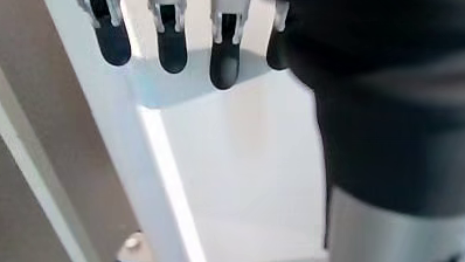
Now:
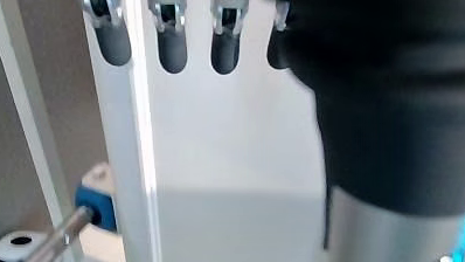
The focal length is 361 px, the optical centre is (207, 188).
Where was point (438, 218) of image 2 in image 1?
on the gripper
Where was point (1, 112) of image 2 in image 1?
[20, 203]
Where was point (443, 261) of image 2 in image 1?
on the gripper
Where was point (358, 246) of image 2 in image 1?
on the gripper
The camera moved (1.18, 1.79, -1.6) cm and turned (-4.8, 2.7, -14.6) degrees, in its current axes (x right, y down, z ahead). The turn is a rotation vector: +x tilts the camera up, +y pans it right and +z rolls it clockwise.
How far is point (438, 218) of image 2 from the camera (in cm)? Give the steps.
Same point in image 1: it moves with the camera, so can't triangulate
Estimated depth ~ 6.2 cm
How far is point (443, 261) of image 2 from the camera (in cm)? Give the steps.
Same point in image 1: it moves with the camera, so can't triangulate
Estimated depth ~ 6.7 cm
